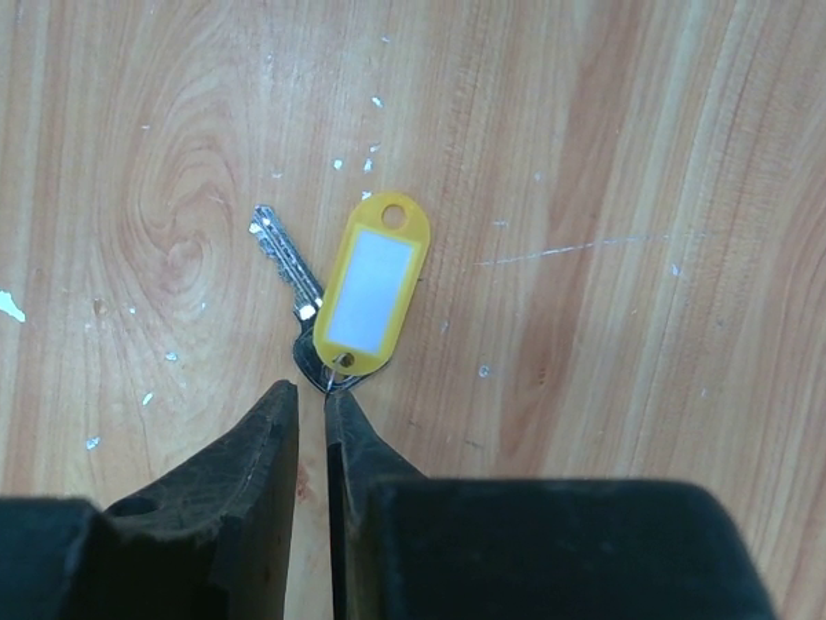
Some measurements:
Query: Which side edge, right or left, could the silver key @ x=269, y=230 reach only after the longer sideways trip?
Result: Right
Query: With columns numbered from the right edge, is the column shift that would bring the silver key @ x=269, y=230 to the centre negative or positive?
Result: Negative
